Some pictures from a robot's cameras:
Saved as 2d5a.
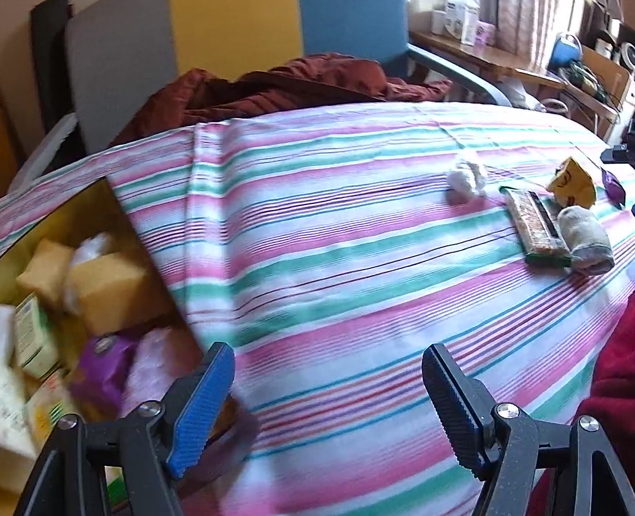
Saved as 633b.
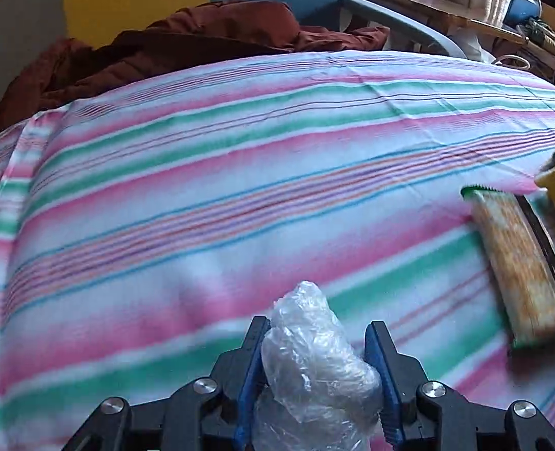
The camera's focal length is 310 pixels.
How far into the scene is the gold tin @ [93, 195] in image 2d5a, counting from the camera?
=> The camera is 24.8 cm from the gold tin @ [93, 195] in image 2d5a.
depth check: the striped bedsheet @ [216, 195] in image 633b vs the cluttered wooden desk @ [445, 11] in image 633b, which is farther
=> The cluttered wooden desk is deeper.
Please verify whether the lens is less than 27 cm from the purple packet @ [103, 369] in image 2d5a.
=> yes
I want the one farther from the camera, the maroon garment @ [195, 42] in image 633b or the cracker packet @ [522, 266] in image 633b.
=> Farther: the maroon garment
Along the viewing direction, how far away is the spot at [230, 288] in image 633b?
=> It's roughly 13.6 cm from the lens.
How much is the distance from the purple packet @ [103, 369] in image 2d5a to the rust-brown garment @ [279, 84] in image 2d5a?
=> They're about 52.8 cm apart.
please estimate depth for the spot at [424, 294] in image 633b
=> I'd say 13.4 cm.
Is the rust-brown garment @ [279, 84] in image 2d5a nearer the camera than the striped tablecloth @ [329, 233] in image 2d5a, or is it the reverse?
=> The striped tablecloth, by the look of it.
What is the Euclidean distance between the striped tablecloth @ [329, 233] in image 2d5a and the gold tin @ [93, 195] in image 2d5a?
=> They're about 24.2 cm apart.
